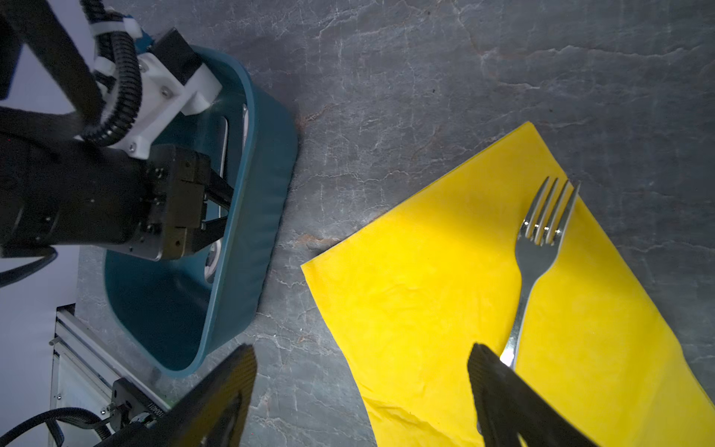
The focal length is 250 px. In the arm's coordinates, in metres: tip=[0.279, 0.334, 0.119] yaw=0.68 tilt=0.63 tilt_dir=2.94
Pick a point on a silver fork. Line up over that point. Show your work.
Silver fork: at (540, 239)
Where the gripper would land: (417, 287)
Offset right in the image ≈ 0.077 m
Offset up in the image ≈ 0.036 m
Image right, in the arm's axes = (cos(yaw), sin(yaw)) = (cos(0.68), sin(0.68)) = (0.778, 0.629)
Image up, in the arm's axes = (-sin(yaw), cos(yaw)) = (-0.629, 0.778)
Move = offset right · image right + offset up · image up = 0.077 · (0.778, 0.629) + 0.036 · (-0.629, 0.778) = (0.037, 0.076) m
Goal = tip + move = (0.279, 0.334) + (0.037, 0.076) = (0.316, 0.410) m
Distance to move = √(0.037² + 0.076²) = 0.085 m
Already lined up (within 0.02 m)? 0.085 ≥ 0.02, so no
